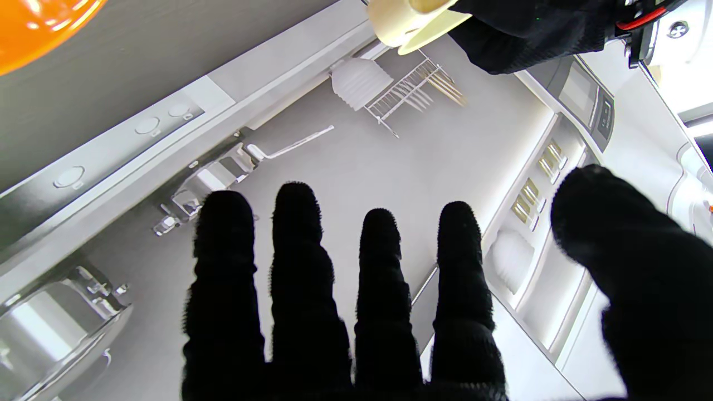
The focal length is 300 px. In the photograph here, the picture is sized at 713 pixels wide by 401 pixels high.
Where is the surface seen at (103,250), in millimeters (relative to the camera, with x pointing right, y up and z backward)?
(-292, -59, -338)

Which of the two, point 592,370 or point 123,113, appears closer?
point 123,113

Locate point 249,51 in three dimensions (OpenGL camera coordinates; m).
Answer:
(-0.178, 0.227, -0.470)

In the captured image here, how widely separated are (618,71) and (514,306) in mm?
836

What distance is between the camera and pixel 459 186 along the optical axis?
0.524 m

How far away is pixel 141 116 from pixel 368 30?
0.393 metres

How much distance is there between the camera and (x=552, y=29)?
210 mm

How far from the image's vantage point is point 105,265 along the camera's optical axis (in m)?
0.334

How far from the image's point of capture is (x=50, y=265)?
31.9 cm

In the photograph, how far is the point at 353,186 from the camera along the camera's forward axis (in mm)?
459

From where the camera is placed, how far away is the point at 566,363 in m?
0.500

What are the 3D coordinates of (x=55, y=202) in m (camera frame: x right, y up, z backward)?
(-0.349, -0.005, -0.339)

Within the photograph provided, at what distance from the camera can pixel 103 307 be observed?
1.053ft

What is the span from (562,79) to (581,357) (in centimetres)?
63.6

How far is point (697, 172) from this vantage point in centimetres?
87.1

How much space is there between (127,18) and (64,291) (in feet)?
0.928

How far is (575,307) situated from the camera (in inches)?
21.59

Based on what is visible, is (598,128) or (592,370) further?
(598,128)

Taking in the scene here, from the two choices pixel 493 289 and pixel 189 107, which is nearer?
pixel 189 107

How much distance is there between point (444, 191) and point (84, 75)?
46.8 cm

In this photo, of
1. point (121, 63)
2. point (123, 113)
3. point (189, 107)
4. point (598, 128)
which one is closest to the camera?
point (121, 63)

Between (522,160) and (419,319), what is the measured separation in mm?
382

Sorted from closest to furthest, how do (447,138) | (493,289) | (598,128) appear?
(493,289) → (447,138) → (598,128)
